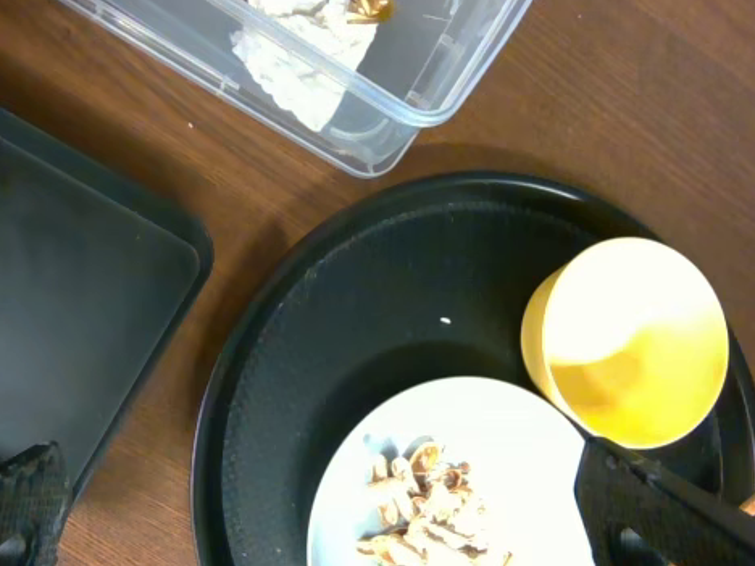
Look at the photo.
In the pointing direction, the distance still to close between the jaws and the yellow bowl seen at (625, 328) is 23 centimetres.
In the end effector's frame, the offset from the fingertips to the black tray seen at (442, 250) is 7 centimetres right, 6 centimetres down and 24 centimetres forward.
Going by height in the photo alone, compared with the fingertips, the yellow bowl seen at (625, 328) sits higher.
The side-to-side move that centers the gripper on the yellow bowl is 20 centimetres right.
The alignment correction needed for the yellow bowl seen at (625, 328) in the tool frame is 20 centimetres right and 11 centimetres down.
